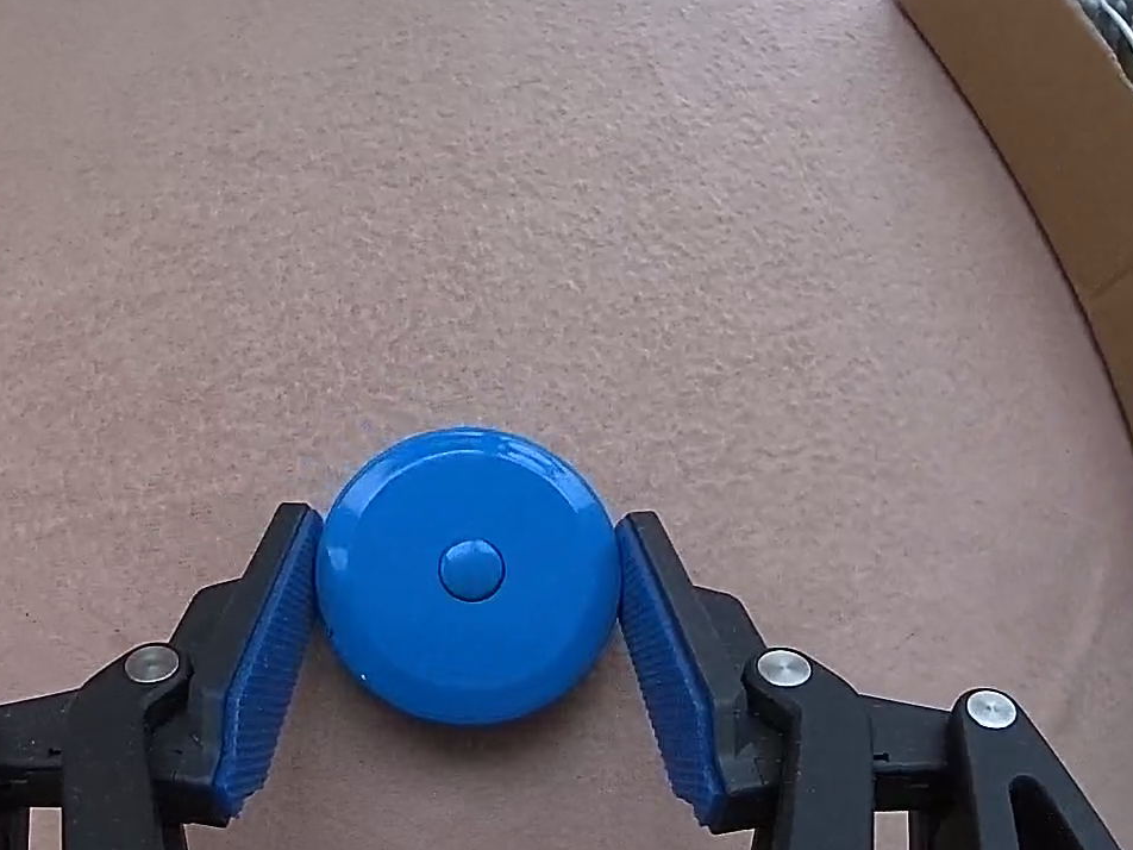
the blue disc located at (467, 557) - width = 5 centimetres
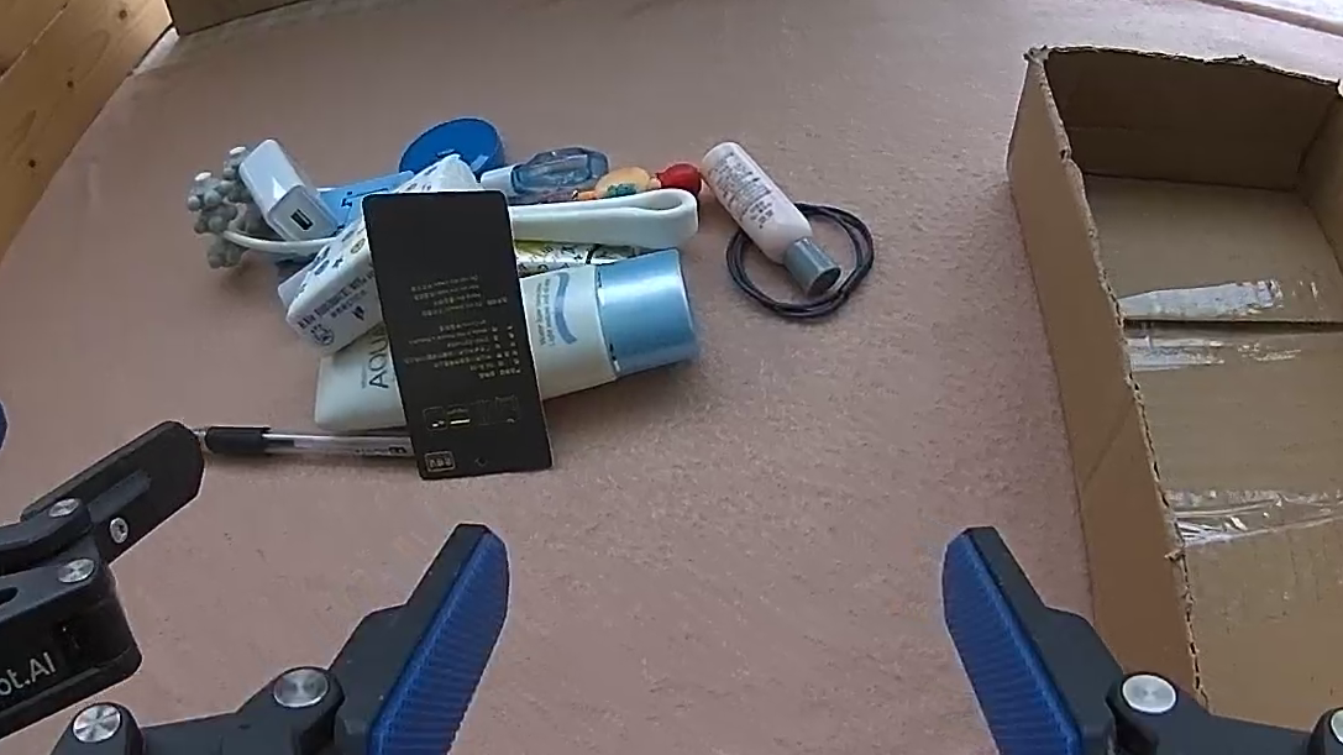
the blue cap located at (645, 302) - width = 3 centimetres
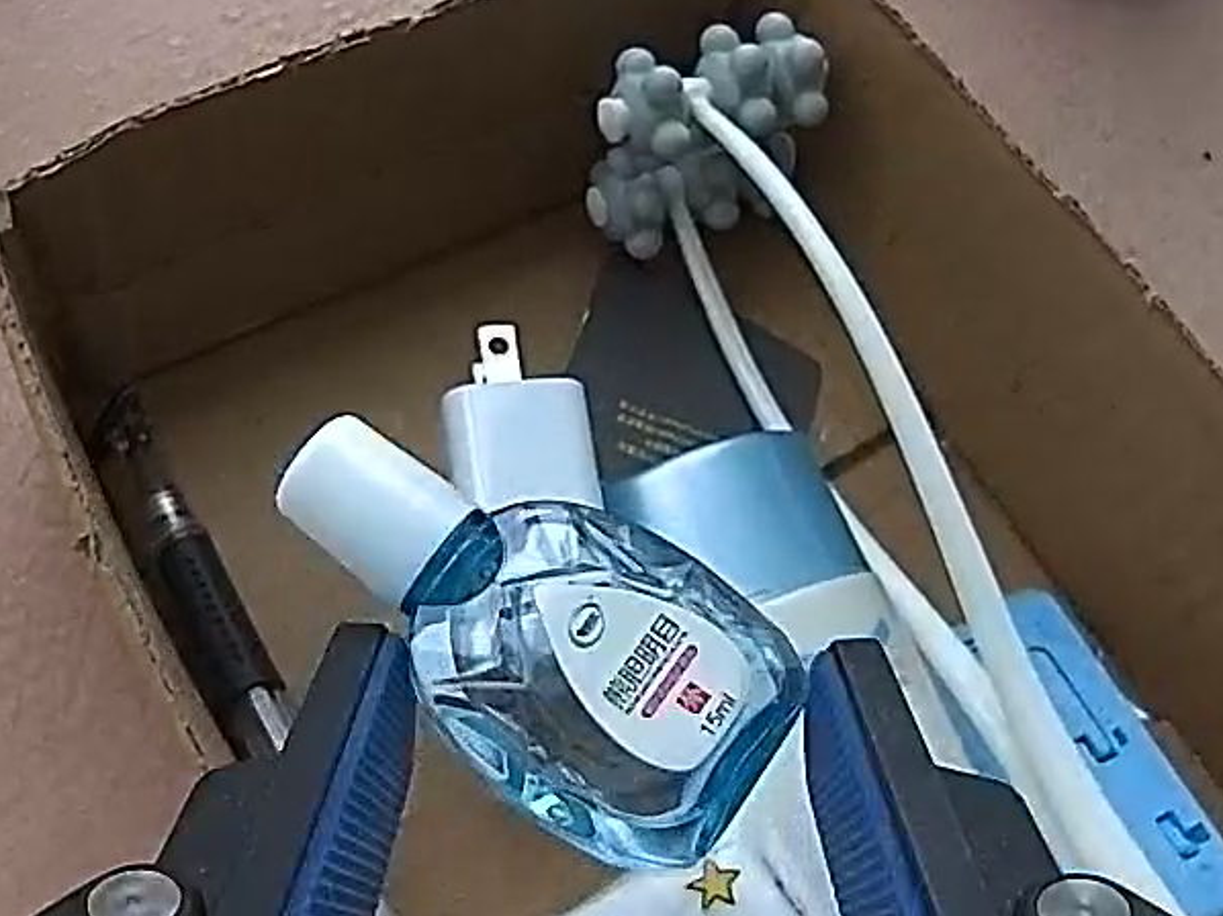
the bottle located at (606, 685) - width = 3 centimetres
